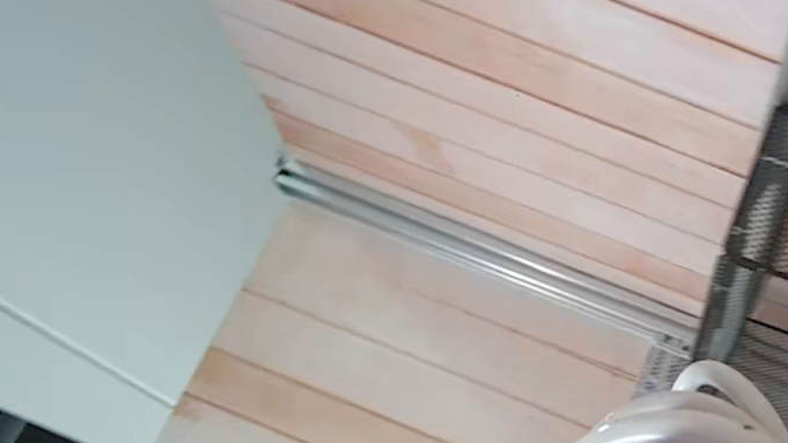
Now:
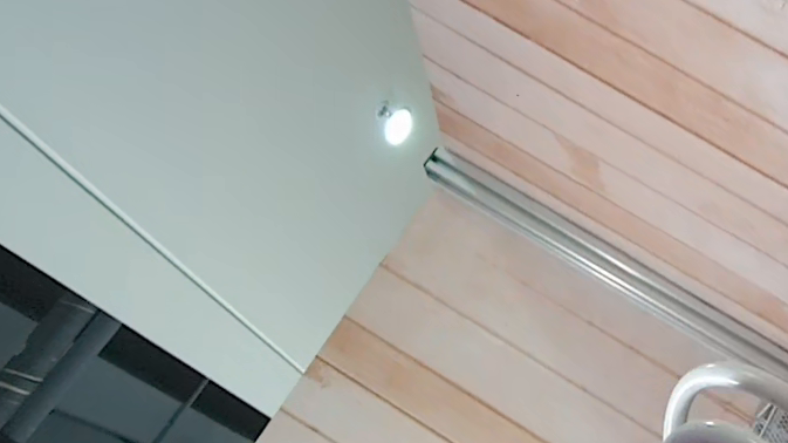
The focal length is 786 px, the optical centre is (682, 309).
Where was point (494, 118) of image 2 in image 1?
[331, 118]
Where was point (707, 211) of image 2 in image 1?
[550, 171]
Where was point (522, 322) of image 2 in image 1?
[394, 323]
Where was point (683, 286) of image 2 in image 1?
[553, 259]
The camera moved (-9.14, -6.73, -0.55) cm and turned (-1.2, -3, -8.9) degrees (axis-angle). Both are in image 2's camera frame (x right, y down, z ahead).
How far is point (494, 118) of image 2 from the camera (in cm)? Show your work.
Same point in image 1: (331, 118)
Lens distortion: small, but non-square pixels can throw off triangulation
Depth ≈ 87.7 cm
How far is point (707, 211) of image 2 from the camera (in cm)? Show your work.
Same point in image 1: (550, 171)
Lens distortion: small, but non-square pixels can throw off triangulation
Depth ≈ 78.2 cm
